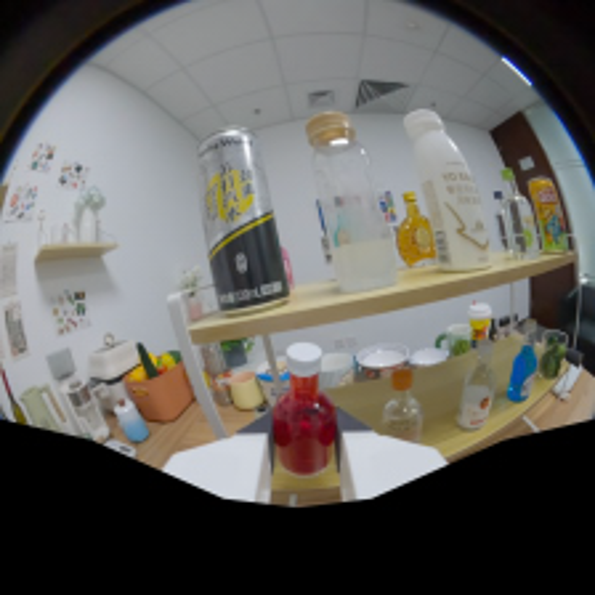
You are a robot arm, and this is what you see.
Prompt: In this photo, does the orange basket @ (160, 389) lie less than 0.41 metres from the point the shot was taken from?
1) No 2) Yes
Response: 1)

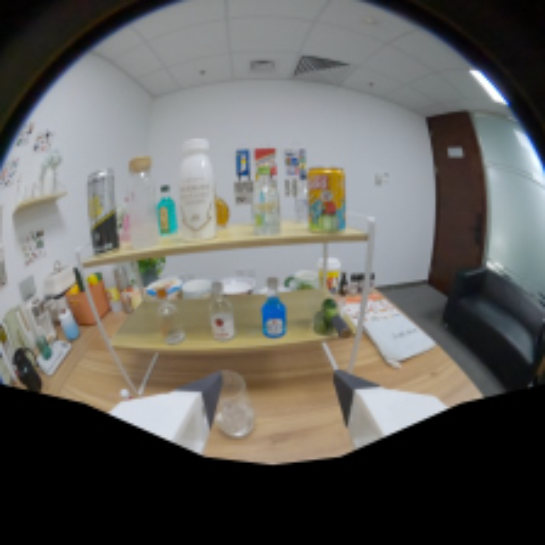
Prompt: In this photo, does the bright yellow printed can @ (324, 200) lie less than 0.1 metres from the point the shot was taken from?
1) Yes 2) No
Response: 2)

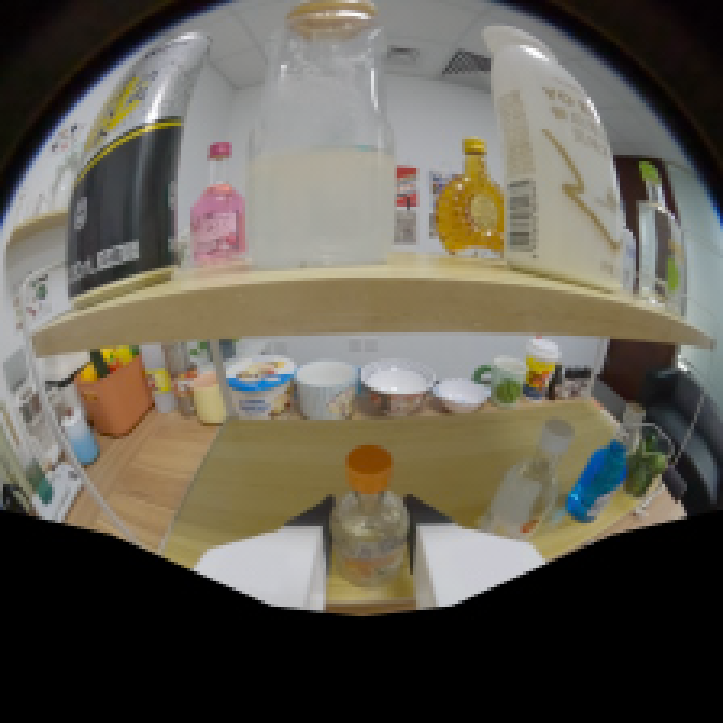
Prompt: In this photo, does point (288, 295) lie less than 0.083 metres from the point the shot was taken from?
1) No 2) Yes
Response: 2)

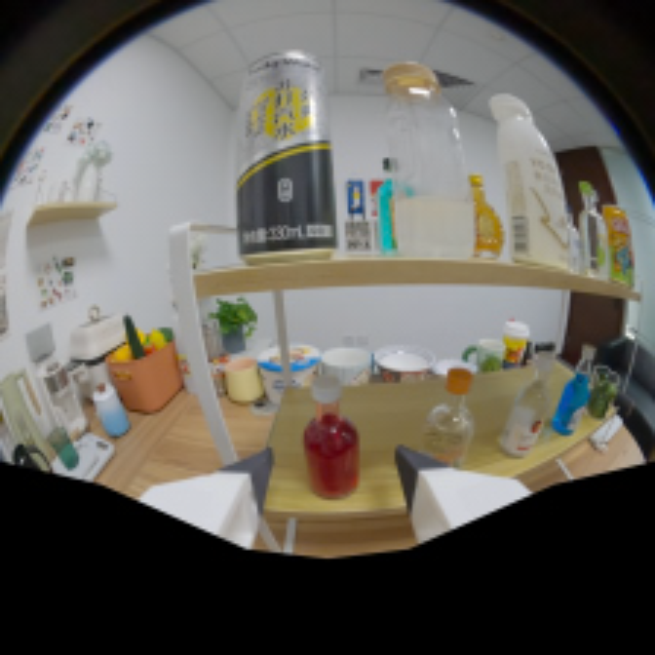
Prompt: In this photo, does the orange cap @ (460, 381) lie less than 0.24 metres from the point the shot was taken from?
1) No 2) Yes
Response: 2)

